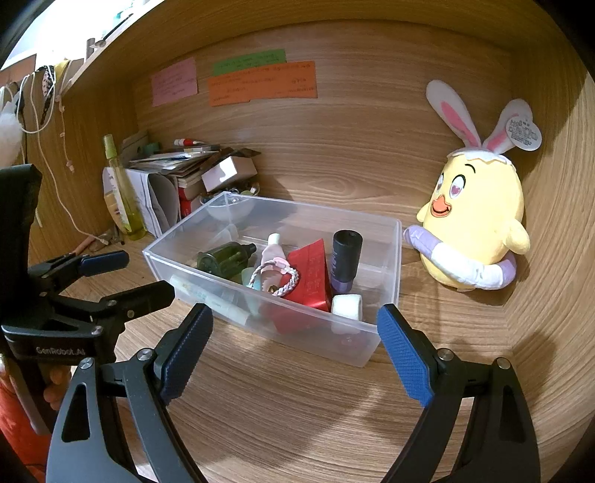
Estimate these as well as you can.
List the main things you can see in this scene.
There is a clear plastic bin of small items, a yellow plush toy with bunny ears, a tall yellowish bottle, a pile of papers and boxes, some coloured paper notes, a white cord and black gripper arms.
whats closer to the camera the dark green bottle at (223, 258) or the long pale tube at (212, 297)
The long pale tube.
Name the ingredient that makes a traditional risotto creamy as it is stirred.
Starch from the rice.
Which sits closer to the camera, the yellow-green spray bottle at (121, 186) or the yellow chick plush at (479, 219), in this frame?
The yellow chick plush.
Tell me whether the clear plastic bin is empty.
No, it holds several items.
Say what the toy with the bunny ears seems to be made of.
It seems to be made of soft plush fabric.
